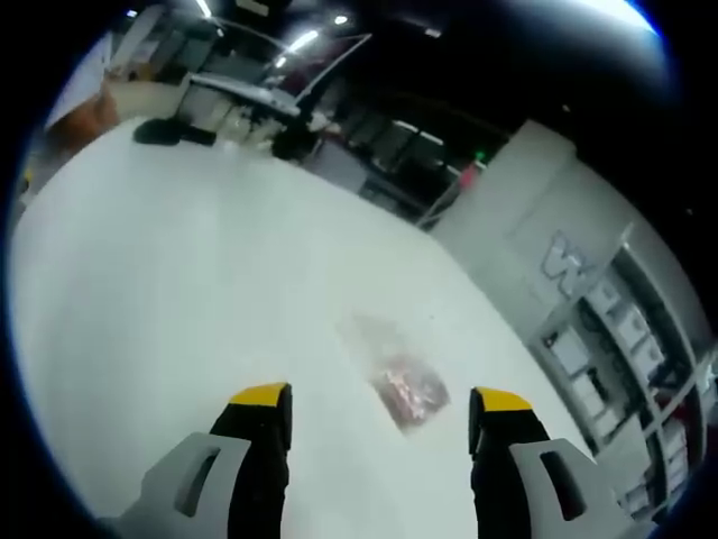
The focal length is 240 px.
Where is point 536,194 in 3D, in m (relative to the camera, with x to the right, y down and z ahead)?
(1.729, -0.894, 1.972)

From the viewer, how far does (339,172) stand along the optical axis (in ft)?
7.123

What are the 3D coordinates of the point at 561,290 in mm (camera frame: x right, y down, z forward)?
(1922, 114, 1877)

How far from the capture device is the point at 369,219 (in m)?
0.609

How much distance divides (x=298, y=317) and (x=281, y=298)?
25 mm

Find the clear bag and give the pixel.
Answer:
(395,376)

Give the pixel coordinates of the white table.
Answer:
[168,292]

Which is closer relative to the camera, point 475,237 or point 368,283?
point 368,283

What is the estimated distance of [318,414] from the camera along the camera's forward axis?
144mm

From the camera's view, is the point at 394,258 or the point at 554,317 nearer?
the point at 394,258

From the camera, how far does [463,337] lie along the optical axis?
0.426m

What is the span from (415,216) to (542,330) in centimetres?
186.3

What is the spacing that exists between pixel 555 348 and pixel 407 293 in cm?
201.9

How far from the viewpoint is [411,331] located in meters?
0.314

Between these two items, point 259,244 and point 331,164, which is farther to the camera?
point 331,164

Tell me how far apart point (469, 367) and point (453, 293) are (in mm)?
288

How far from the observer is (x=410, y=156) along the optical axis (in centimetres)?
319.9

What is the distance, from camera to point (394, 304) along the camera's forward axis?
34.2 cm

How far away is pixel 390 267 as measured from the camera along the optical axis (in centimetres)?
44.6
